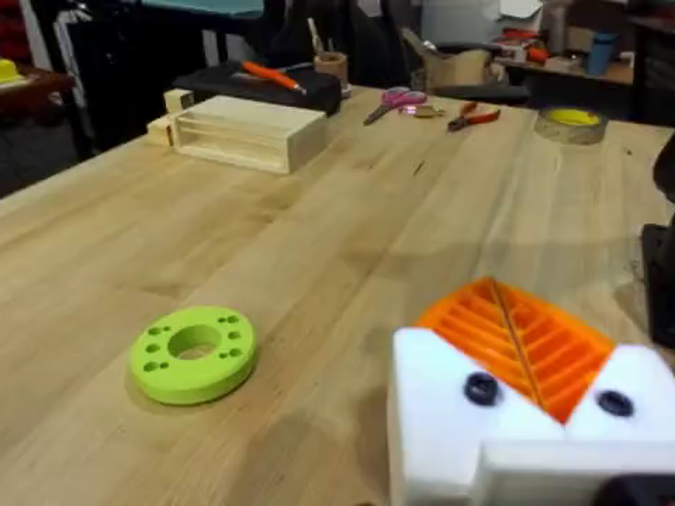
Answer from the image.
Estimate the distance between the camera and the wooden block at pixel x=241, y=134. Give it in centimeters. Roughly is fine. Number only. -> 70
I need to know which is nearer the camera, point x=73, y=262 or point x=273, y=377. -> point x=273, y=377
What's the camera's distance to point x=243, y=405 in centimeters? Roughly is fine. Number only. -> 36
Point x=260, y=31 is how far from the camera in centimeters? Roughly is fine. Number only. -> 141
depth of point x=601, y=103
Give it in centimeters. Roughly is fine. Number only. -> 193
